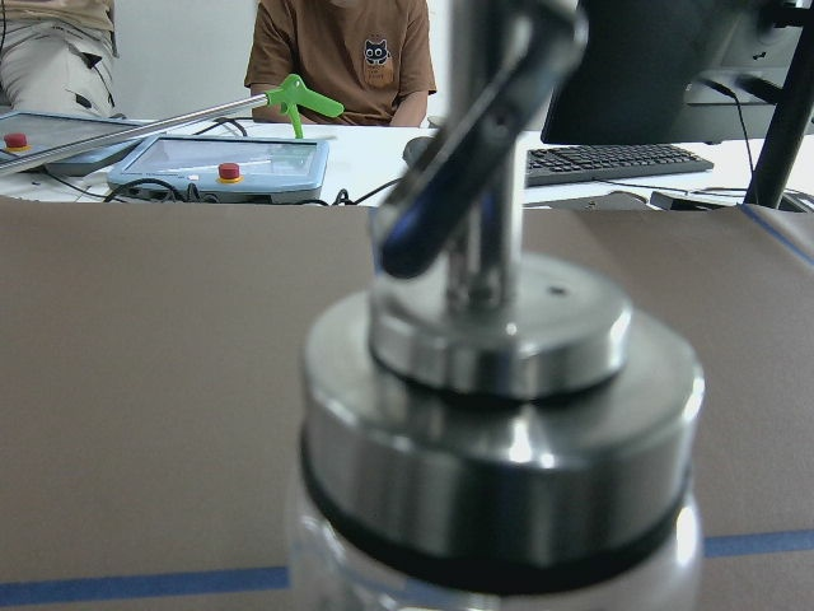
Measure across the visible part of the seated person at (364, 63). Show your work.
Physical size: about 48.6 cm
Edges: (248, 63), (431, 63)
Size in the image = 431 - 248 = 183 px
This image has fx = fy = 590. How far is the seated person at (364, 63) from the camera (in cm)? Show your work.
Distance from the camera = focal length * physical size / size in the image = 590 * 48.6 / 183 = 156.7 cm
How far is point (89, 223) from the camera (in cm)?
51.3
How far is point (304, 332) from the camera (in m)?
0.395
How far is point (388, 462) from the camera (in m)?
0.153
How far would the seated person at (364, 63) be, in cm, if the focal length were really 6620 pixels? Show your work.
Distance from the camera = focal length * physical size / size in the image = 6620 * 48.6 / 183 = 1758.1 cm
